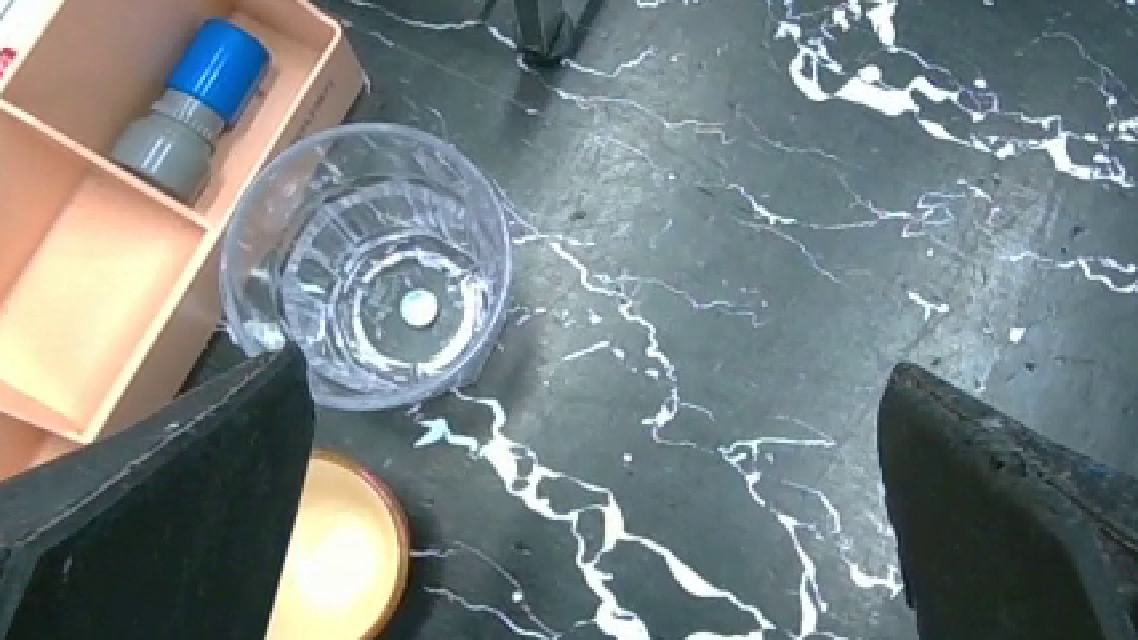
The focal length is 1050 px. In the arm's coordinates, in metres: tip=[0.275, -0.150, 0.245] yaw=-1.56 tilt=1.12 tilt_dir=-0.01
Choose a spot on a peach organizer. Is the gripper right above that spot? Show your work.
Peach organizer: at (38, 310)
Where the gripper would land: (575, 469)
Offset right in the picture ≈ -0.185 m
Offset up in the picture ≈ 0.051 m
Picture right, in the arm's axes = (cos(yaw), sin(yaw)) = (cos(-1.56), sin(-1.56)) = (0.011, -1.000)
Picture up, in the arm's axes = (-sin(yaw), cos(yaw)) = (1.000, 0.011)
Move = offset right × picture right + offset up × picture up = -0.185 × (0.011, -1.000) + 0.051 × (1.000, 0.011) = (0.049, 0.186) m
New position = tip + move = (0.275, -0.150) + (0.049, 0.186) = (0.324, 0.036) m
Length of the move = √(0.049² + 0.186²) = 0.192 m
Lined up (within 0.02 m)? 0.192 ≥ 0.02, so no
